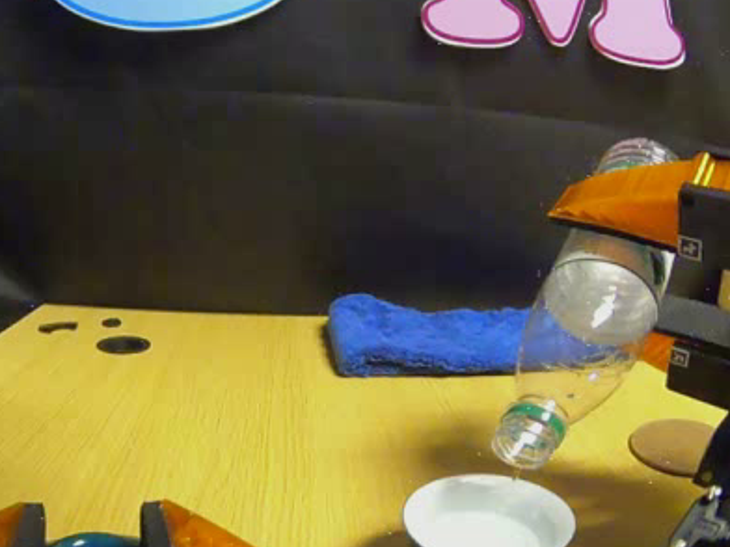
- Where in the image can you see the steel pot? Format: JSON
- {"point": null}
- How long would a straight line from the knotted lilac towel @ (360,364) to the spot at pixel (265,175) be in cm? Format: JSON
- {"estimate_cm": null}
- What's the spatial distance between the spot at pixel (95,196) and the wooden table @ (190,430) in cm? Format: JSON
- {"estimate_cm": 32.5}
- What's the distance to the spot at pixel (120,373) from the camera position in cm? Format: JSON
- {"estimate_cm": 48.8}
- Point to a folded blue towel. Format: JSON
- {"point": [423, 337]}
